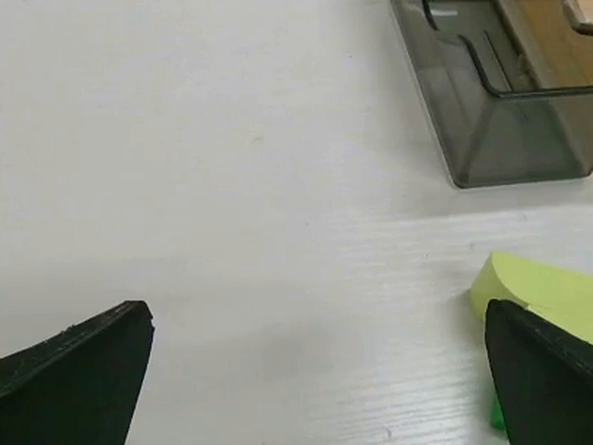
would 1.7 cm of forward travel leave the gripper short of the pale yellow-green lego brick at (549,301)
yes
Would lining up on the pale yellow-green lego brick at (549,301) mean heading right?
yes
